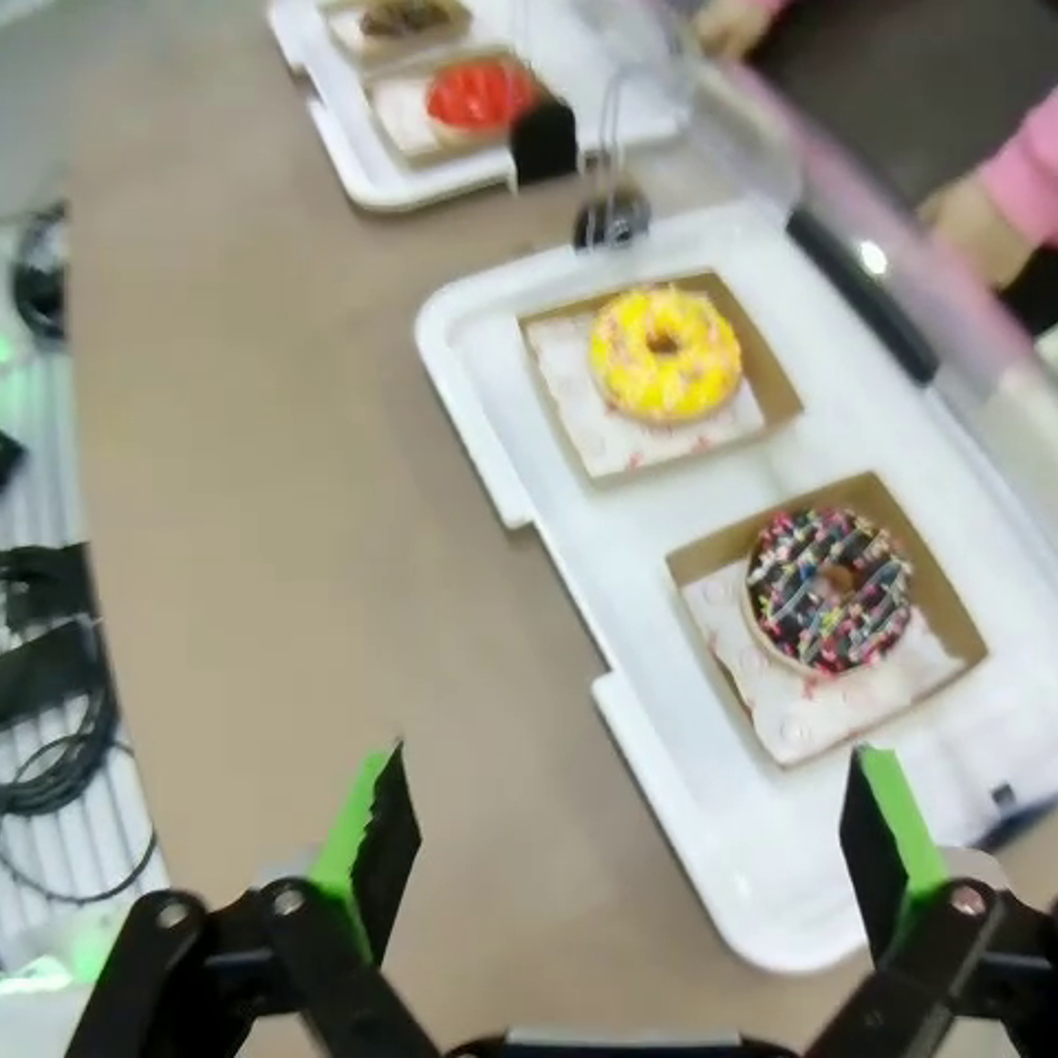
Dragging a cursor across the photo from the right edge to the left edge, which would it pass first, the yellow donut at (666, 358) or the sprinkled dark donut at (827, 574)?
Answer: the sprinkled dark donut
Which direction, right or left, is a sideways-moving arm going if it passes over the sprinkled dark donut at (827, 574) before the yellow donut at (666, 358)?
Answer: left
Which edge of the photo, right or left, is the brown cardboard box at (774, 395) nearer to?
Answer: right
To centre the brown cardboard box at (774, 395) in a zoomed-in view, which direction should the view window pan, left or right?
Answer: right
